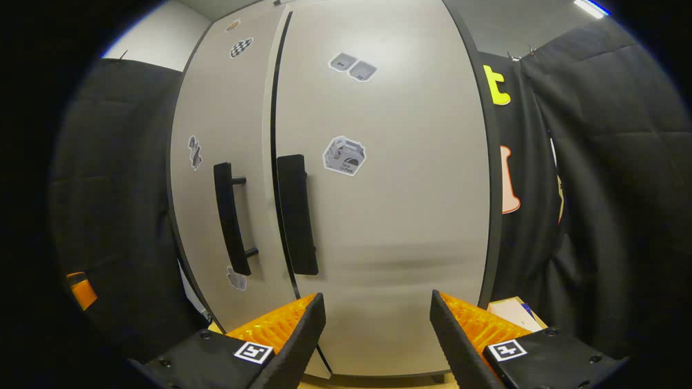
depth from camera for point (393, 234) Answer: 237 millimeters.
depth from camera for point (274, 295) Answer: 272 millimeters.
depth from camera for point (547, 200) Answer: 638 millimeters.
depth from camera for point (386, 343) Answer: 257 millimeters.
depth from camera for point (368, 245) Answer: 242 millimeters.
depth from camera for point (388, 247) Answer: 239 millimeters.
